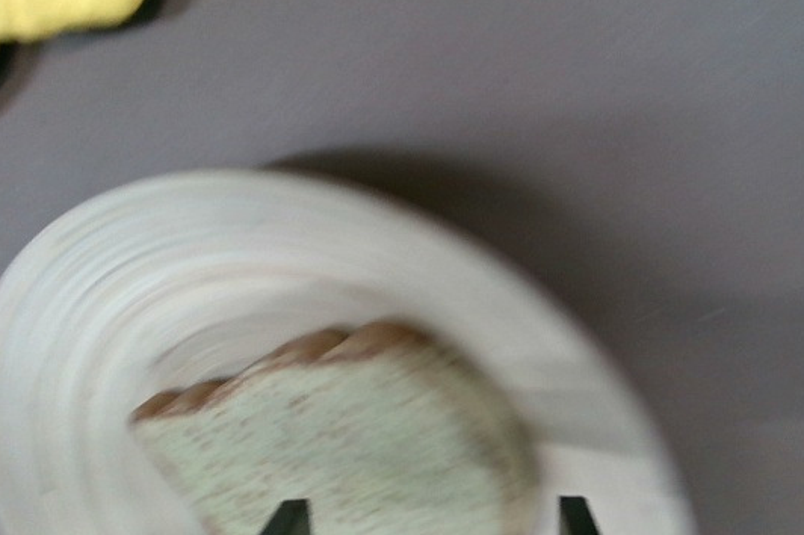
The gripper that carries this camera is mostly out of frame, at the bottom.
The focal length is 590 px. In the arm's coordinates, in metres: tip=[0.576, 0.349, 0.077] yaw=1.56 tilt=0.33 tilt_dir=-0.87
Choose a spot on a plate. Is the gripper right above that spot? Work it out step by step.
Plate: at (171, 278)
Going straight down, the gripper lands at: (469, 442)
Error right in the image ≈ -0.116 m
Error up in the image ≈ 0.051 m
Image right, in the arm's axes = (cos(yaw), sin(yaw)) = (cos(1.56), sin(1.56)) = (0.011, 1.000)
Image up, in the arm's axes = (-sin(yaw), cos(yaw)) = (-1.000, 0.011)
Move = error right · image right + error up · image up = -0.116 · (0.011, 1.000) + 0.051 · (-1.000, 0.011) = (-0.052, -0.115) m
New position = tip + move = (0.576, 0.349) + (-0.052, -0.115) = (0.524, 0.234) m
Length of the move = √((-0.052)² + (-0.115)²) = 0.126 m
Lined up (within 0.02 m)? 0.126 ≥ 0.02, so no
